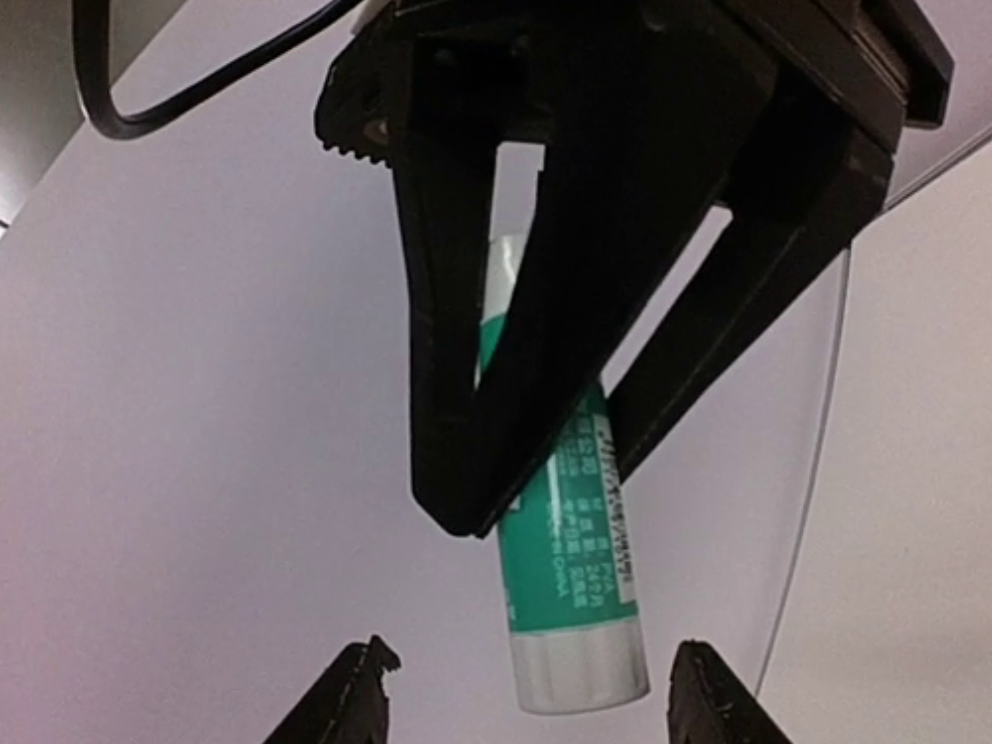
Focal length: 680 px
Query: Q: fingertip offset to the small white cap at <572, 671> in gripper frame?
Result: right: 6mm / up: 8mm / back: 5mm
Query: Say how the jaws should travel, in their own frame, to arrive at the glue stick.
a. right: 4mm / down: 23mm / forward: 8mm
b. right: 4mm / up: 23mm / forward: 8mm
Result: b. right: 4mm / up: 23mm / forward: 8mm
